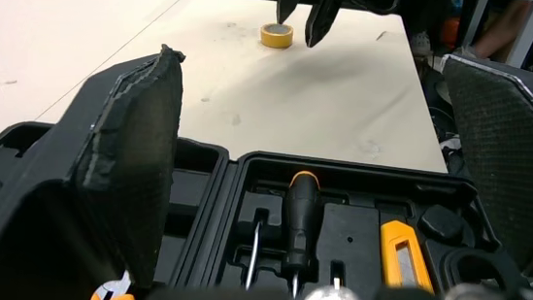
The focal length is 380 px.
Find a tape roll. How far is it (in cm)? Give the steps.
Location: (277, 35)
Edges: (260, 35), (292, 35)
Size in the image = 292 - 260 = 32 px
Physical size ≈ 4.5 cm
Distance = focal length · physical size / size in the image = 380 · 4.5 / 32 = 53.4 cm
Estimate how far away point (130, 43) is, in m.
0.544
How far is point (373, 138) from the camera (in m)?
0.395
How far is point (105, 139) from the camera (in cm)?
5.9
